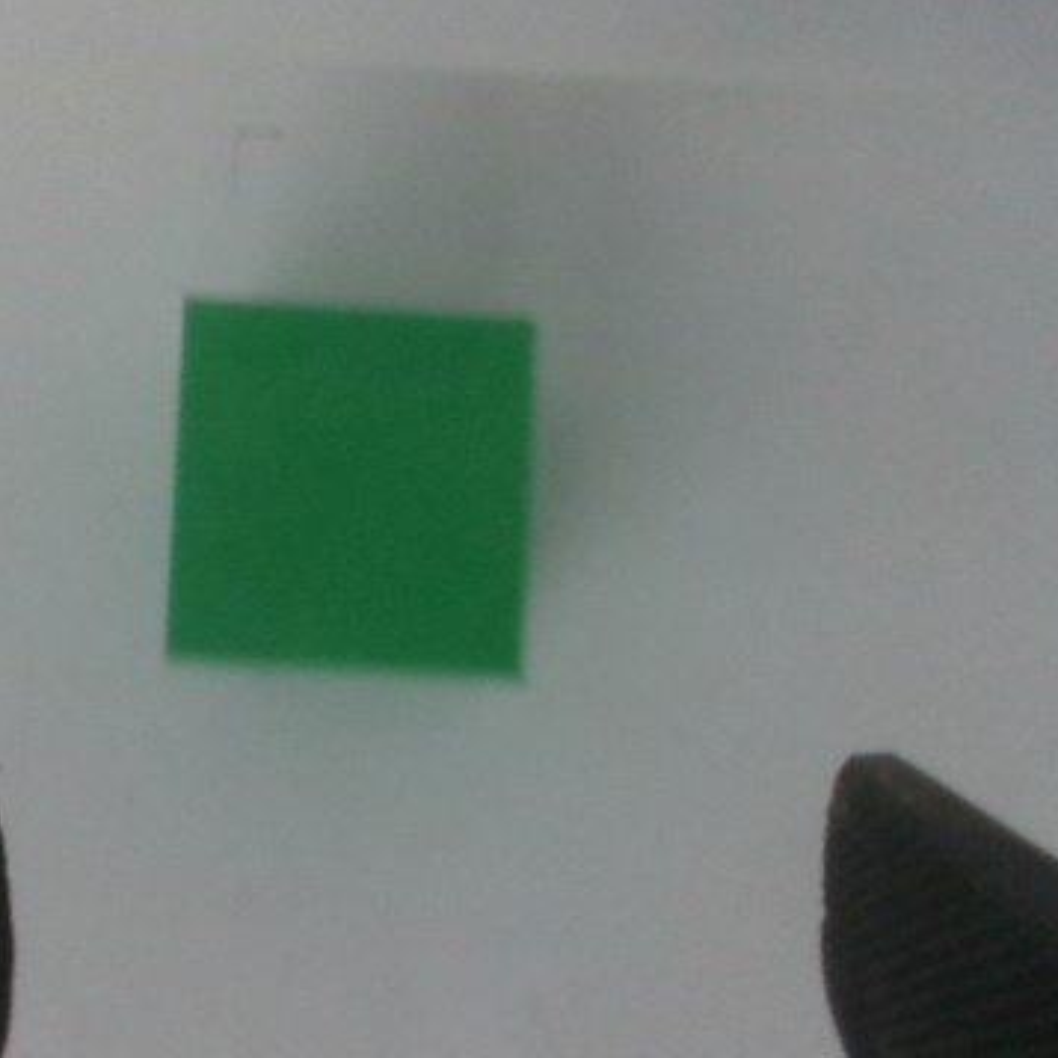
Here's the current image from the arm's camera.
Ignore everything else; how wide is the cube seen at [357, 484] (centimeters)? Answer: 5.0 centimeters.
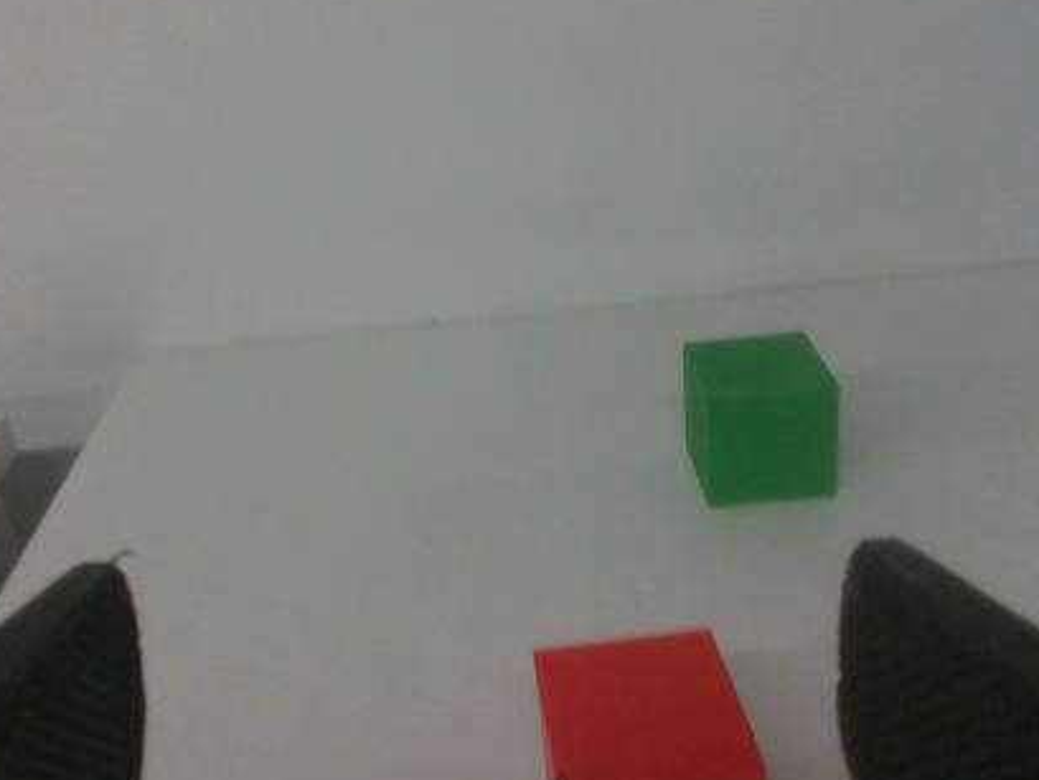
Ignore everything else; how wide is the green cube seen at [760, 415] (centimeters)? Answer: 6.0 centimeters.
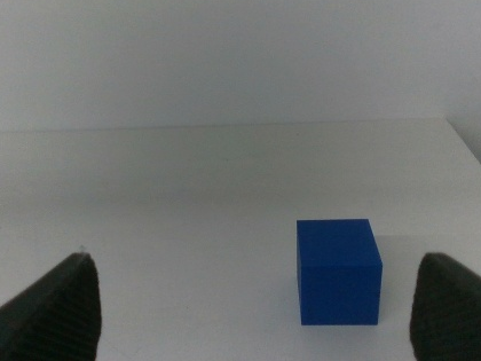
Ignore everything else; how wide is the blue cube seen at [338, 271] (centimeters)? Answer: 5.1 centimeters.
